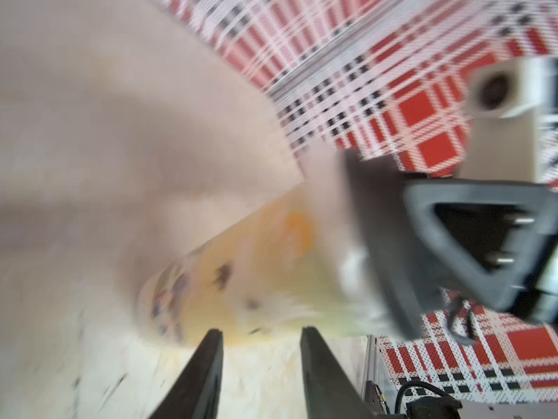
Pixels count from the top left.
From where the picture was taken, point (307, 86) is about 77 centimetres away.
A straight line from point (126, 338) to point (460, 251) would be 21 centimetres long.
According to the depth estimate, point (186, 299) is 14 centimetres from the camera.
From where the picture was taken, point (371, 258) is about 8 centimetres away.
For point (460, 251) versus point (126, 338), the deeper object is point (126, 338).
